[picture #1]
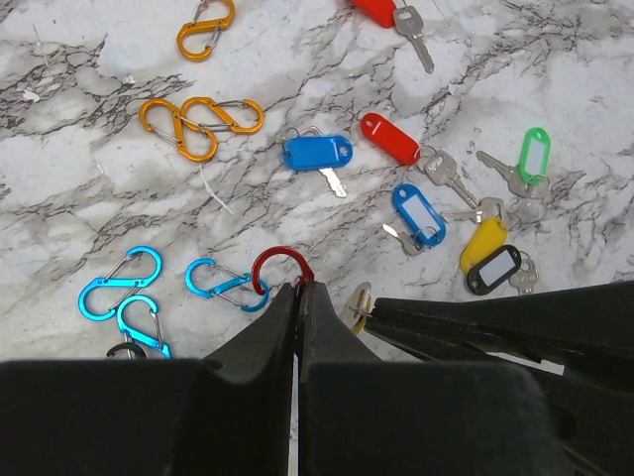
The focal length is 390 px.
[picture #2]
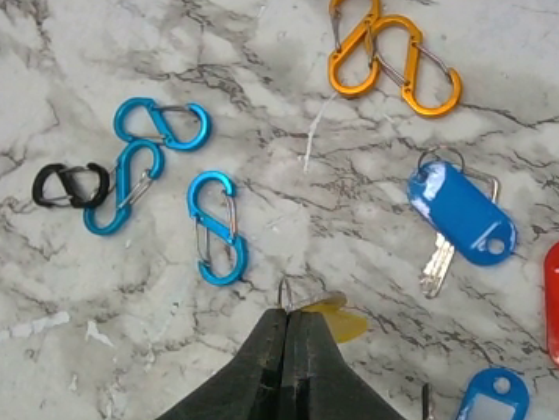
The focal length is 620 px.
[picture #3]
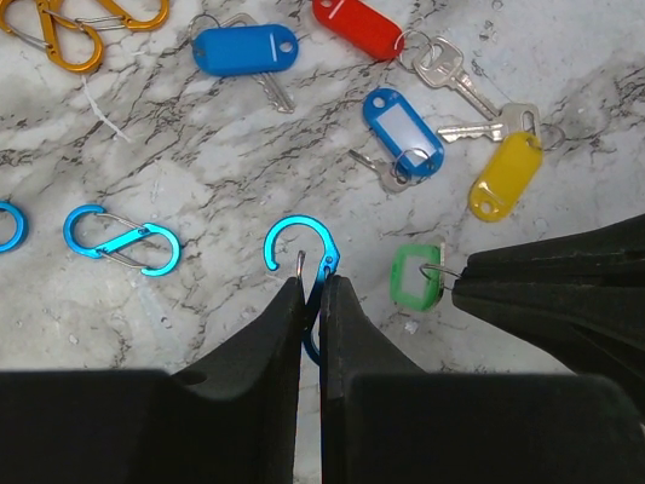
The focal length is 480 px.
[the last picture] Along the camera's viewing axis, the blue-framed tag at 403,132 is 0.223 metres out.
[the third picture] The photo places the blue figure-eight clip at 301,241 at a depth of 0.222 metres.
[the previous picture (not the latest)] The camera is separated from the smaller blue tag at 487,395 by 0.216 metres.
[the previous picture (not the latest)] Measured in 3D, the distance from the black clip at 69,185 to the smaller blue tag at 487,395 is 0.214 metres.
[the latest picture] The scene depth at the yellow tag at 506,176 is 0.227 metres.
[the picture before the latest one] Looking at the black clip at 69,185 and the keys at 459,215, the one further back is the black clip.
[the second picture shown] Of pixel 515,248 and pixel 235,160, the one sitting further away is pixel 235,160.
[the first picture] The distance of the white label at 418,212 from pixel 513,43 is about 0.170 metres.
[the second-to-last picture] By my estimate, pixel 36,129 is 0.329 metres from the camera.
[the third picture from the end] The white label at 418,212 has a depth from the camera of 0.269 metres.
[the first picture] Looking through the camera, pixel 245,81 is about 0.256 metres away.
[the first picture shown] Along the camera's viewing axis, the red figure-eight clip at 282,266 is 0.248 metres out.
